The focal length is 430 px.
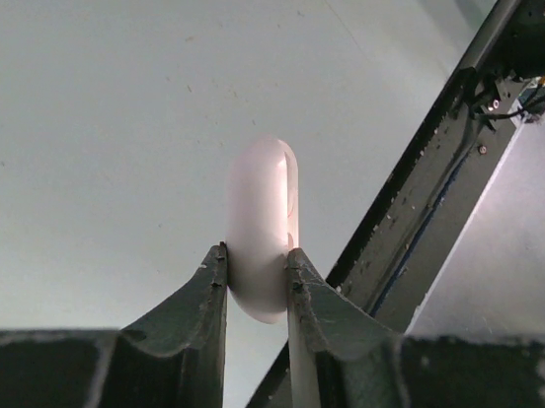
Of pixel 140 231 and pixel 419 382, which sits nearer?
pixel 419 382

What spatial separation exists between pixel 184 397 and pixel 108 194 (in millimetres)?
270

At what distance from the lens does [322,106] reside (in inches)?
15.83

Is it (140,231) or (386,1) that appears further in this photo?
(386,1)

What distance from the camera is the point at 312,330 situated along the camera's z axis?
0.081 metres

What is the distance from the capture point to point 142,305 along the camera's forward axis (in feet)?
1.098

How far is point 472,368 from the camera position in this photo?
33 mm

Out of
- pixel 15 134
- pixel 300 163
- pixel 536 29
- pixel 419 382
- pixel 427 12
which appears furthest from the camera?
pixel 536 29

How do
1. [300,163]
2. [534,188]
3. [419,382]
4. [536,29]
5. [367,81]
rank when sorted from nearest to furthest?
[419,382]
[300,163]
[367,81]
[536,29]
[534,188]

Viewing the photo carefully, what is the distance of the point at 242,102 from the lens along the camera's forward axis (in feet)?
1.178

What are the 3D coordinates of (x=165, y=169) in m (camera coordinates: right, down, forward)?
(-0.084, -0.028, 0.332)

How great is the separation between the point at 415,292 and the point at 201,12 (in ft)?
1.222

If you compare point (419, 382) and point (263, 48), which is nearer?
point (419, 382)

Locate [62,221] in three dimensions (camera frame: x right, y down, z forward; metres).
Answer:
(-0.149, 0.012, 0.298)

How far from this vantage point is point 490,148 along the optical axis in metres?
0.534

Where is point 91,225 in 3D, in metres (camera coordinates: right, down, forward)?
(-0.133, 0.015, 0.308)

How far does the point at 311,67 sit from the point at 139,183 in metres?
0.189

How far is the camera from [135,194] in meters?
0.322

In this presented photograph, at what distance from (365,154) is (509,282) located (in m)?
0.328

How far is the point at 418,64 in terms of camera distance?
1.513ft

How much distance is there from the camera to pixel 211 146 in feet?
1.146

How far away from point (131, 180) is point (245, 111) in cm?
11.1

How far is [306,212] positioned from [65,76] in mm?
232
